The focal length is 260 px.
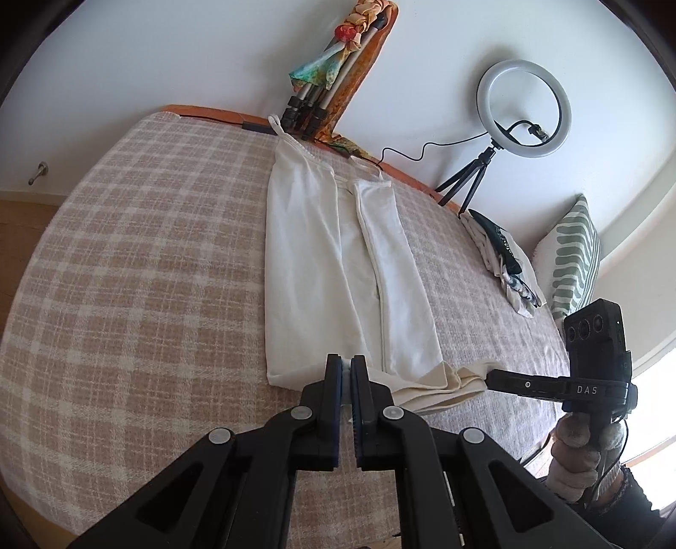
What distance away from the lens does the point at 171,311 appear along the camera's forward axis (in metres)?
0.172

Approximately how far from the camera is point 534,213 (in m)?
0.758

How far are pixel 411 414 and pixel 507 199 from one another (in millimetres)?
874

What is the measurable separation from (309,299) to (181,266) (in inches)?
4.73

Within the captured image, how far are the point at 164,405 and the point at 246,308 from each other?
0.339 feet

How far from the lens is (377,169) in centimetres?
48.1

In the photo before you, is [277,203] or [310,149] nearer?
[277,203]

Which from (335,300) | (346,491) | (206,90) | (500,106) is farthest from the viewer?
(500,106)

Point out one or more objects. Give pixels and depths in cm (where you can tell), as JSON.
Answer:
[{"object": "long cream strappy dress", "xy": [321, 262], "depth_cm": 26.5}, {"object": "green striped pillow", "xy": [572, 262]}, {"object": "tripod", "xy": [523, 113], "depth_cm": 45.0}, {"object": "plaid bed cover", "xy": [125, 296], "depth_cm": 15.9}]

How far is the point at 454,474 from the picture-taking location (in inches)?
2.24

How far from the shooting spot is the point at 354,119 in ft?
1.615

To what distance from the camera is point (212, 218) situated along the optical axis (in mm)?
245

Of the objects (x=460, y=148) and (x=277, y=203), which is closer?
(x=277, y=203)

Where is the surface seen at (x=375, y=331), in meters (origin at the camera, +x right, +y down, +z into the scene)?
(0.037, 0.055, 0.248)

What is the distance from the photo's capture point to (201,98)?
1.284 ft

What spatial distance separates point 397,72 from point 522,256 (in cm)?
57.7

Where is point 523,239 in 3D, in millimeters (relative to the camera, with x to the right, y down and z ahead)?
(760, -159, 875)

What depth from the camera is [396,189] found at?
1.653ft
